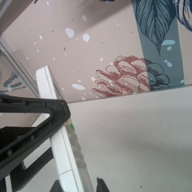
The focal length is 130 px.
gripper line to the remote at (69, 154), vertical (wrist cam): 2cm up
